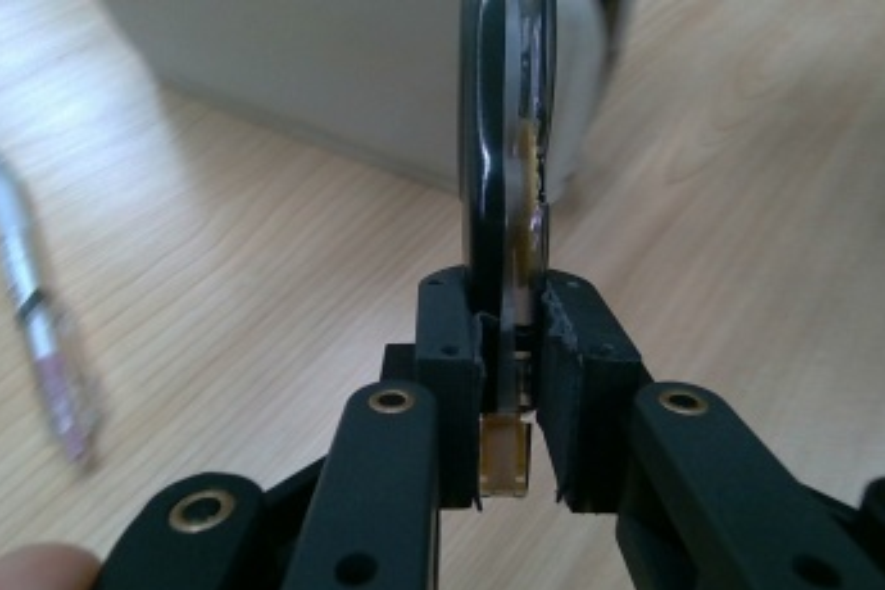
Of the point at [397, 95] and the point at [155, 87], the point at [397, 95] is higher.
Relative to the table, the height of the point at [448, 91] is 2 inches.
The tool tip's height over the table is 3 inches.
